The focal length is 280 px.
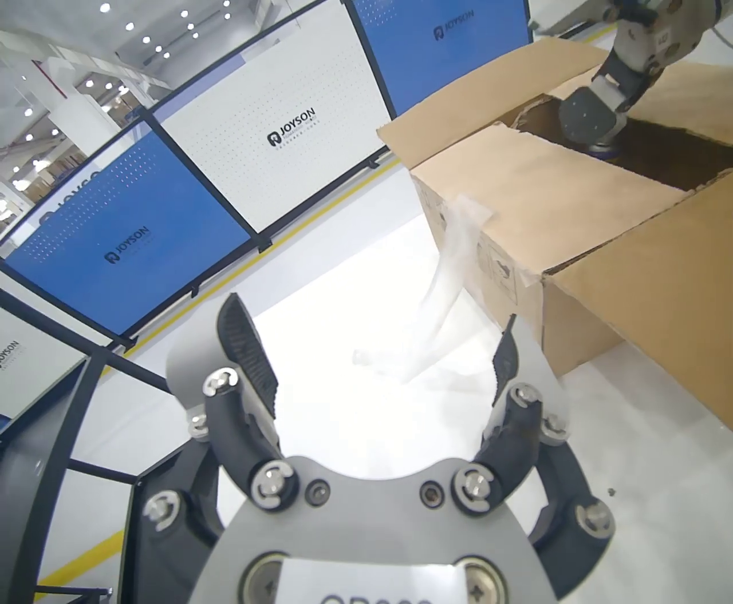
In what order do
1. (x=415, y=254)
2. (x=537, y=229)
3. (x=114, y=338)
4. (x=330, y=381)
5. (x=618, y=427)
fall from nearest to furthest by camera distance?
(x=537, y=229), (x=618, y=427), (x=330, y=381), (x=415, y=254), (x=114, y=338)

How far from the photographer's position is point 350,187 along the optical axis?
2.38 metres

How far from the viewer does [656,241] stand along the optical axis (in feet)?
0.48

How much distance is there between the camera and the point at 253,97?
1789mm

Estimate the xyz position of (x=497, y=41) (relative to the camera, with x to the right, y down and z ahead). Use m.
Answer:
(1.068, -2.262, 2.200)

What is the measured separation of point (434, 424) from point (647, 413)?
7.45 inches

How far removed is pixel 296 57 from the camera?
5.781 feet

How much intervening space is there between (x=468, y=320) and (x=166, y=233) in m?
2.43

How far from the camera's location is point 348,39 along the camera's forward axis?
5.958ft

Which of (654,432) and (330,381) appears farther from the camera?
(330,381)

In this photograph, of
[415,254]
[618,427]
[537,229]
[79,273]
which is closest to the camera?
[537,229]

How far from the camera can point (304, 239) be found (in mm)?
2112

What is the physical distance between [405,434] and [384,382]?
71 mm

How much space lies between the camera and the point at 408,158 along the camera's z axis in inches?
13.24

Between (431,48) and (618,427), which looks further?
(431,48)

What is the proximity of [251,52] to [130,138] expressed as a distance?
0.95 m

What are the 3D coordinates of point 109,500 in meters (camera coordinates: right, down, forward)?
(-1.351, 1.011, 1.265)

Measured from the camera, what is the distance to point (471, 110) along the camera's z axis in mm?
341

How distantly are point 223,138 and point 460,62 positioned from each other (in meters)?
2.00

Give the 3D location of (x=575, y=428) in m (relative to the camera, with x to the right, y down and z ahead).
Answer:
(0.181, 0.113, 0.237)

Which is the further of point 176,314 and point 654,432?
point 176,314

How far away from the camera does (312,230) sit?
2162 millimetres

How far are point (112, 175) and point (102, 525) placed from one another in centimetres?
202.7
